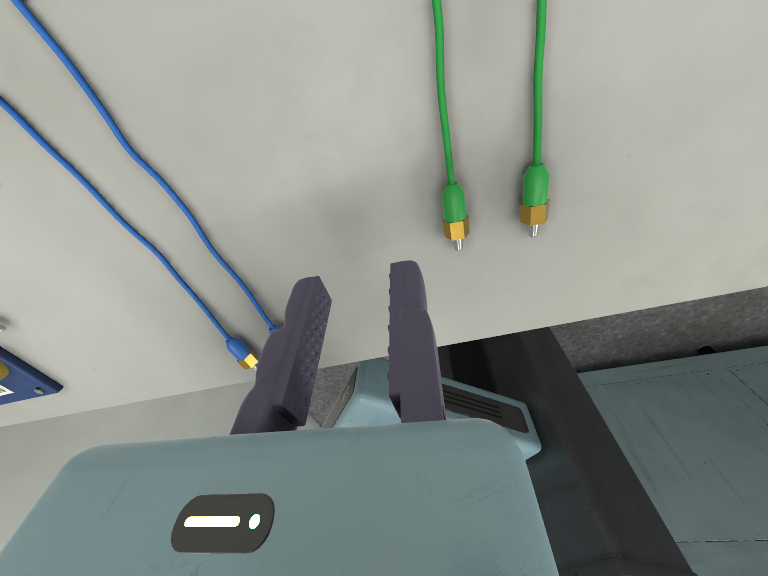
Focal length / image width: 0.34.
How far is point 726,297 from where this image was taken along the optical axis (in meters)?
1.181

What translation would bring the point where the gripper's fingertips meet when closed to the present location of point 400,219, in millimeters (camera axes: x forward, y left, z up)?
(77, -8, 42)

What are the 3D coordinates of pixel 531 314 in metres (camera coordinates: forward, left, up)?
(0.238, -0.123, -0.022)

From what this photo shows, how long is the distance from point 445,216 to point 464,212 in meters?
0.012

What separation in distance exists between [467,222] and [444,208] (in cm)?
1.8

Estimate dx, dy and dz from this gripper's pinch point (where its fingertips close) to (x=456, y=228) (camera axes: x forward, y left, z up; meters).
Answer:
(0.062, -0.042, 0.033)

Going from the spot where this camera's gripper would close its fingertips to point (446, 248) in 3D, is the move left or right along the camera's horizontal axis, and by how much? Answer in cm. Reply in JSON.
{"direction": "right", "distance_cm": 4.1}

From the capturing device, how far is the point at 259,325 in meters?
0.263

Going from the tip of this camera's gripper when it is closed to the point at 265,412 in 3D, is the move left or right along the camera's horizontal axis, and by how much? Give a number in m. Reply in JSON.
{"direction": "left", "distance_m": 0.036}

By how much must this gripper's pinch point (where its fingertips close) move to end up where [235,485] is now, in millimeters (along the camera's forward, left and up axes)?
(-65, 31, -41)

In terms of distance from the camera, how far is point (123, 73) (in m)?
0.155

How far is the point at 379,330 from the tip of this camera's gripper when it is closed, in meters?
0.147

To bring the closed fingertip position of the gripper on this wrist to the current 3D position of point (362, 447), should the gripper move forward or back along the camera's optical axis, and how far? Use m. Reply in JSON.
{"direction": "back", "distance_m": 0.066}

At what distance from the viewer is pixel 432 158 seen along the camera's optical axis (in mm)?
172

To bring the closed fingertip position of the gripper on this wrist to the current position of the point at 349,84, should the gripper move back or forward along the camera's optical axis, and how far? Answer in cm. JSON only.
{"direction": "forward", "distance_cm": 3.4}

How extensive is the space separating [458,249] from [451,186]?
0.043m

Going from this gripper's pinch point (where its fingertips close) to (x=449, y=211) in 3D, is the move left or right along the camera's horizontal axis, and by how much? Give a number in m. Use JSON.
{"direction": "right", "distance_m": 0.037}

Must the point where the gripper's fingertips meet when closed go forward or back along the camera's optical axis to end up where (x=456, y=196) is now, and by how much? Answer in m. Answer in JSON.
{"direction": "forward", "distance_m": 0.051}

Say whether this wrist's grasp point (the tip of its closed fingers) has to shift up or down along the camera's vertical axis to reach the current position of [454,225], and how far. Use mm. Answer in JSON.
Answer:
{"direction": "up", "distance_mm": 35}

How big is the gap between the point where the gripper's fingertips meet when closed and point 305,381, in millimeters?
52
